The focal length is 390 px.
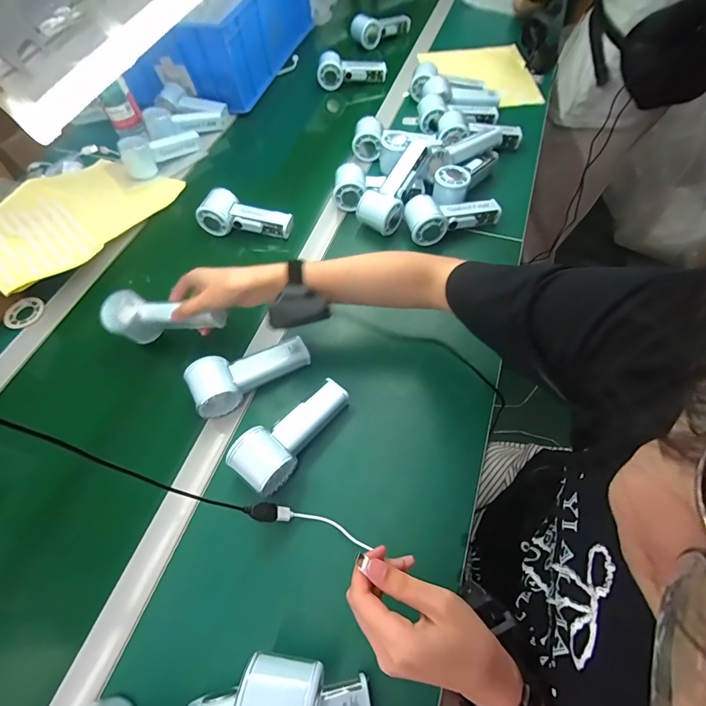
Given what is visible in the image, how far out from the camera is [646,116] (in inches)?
33.87

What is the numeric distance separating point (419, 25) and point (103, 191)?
135.8cm

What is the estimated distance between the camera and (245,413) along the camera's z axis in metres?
0.499

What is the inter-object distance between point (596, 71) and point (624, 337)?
78.9 cm

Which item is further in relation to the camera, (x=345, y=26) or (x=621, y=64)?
(x=345, y=26)

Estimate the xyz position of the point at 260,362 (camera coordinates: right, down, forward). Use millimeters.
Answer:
(-119, 12, 503)

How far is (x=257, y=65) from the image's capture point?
89.1 centimetres

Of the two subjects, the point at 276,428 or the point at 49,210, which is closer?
the point at 276,428

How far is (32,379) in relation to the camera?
27.72 inches

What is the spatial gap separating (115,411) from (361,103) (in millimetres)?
924

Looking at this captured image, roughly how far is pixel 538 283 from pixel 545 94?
30.72 inches

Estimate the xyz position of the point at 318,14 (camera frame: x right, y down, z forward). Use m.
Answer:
(-0.106, -1.034, 1.200)

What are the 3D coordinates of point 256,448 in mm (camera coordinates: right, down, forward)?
(-106, 104, 428)

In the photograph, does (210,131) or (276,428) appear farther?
(210,131)

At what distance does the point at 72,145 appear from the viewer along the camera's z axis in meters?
0.862

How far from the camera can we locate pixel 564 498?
1.084 ft

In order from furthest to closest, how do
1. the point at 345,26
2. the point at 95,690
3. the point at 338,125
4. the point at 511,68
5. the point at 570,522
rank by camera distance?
1. the point at 345,26
2. the point at 338,125
3. the point at 511,68
4. the point at 95,690
5. the point at 570,522

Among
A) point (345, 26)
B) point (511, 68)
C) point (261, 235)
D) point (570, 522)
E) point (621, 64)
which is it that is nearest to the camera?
point (570, 522)

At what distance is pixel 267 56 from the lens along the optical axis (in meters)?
0.918

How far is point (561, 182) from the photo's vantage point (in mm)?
1015

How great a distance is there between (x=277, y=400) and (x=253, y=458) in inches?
4.19

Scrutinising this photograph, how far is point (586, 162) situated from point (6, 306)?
123.2cm

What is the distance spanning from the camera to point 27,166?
848 millimetres
